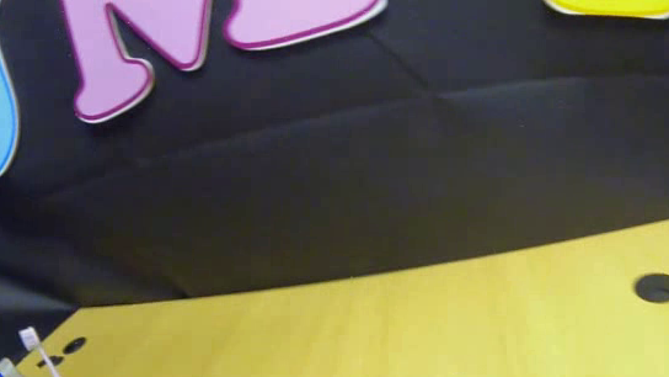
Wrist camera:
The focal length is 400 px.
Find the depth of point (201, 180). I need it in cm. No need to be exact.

Roughly 44 centimeters.

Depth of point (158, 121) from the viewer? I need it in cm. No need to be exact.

Roughly 40 centimeters.

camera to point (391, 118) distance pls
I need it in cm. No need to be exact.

Roughly 39 centimeters.

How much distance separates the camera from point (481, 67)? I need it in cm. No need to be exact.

Roughly 35 centimeters.

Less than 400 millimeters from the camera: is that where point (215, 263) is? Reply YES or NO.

NO.

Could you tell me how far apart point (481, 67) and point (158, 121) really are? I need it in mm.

Roughly 341 millimeters.

